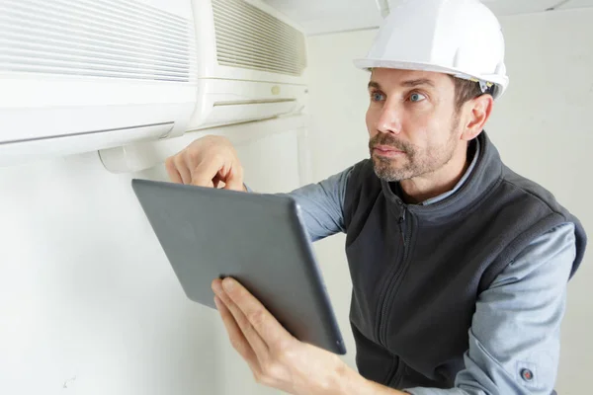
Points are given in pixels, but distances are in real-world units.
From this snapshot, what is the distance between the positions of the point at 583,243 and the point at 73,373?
0.95 m

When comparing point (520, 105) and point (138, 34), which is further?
point (520, 105)

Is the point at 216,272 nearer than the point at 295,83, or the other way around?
the point at 216,272

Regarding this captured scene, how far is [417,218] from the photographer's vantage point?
0.89m

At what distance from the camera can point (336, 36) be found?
5.26ft

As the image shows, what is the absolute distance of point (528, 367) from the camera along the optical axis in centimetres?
66

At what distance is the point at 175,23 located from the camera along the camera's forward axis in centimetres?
64

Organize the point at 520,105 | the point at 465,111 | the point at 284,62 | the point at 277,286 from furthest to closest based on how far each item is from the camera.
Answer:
the point at 520,105, the point at 284,62, the point at 465,111, the point at 277,286

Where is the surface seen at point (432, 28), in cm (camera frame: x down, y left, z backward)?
(-34, -27, -81)

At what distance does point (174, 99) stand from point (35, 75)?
0.24 meters

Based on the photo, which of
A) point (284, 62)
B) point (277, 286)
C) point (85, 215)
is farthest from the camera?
point (284, 62)

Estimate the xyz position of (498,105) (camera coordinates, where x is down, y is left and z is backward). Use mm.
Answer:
(-342, -749, -1489)

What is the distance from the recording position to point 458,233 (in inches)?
33.0

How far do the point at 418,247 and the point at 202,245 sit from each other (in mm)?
515

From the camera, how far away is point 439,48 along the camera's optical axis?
0.80 metres

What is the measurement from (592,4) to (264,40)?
1.09 m

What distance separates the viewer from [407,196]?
39.6 inches

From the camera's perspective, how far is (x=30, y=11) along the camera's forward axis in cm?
41

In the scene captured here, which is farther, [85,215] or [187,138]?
[187,138]

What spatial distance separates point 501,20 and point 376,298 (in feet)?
3.68

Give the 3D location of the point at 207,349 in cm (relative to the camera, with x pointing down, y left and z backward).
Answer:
(41, 24, -109)

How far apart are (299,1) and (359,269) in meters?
0.75

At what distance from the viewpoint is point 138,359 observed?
2.72ft
